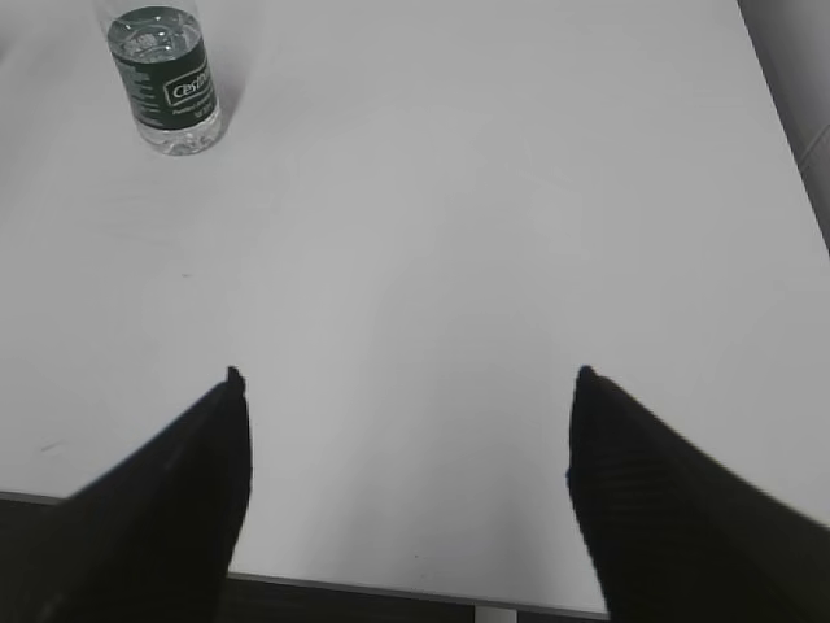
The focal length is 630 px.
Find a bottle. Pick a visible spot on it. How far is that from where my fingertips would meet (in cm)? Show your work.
Where the fingertips would meet: at (411, 421), depth ≈ 12.1 cm
Bottle: at (157, 44), depth ≈ 39.0 cm
Forward = object depth - fingertip depth = 39.0 - 12.1 = 26.9 cm
Right of the fingertips ≈ -15.7 cm
Down from the fingertips ≈ -17.3 cm
Straight-line distance = sqrt(forward^2 + right^2 + down^2) = sqrt(26.9^2 + (-15.7)^2 + (-17.3)^2) = 35.6 cm
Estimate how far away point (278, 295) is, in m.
0.396
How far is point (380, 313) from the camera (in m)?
0.394
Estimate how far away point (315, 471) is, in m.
0.334
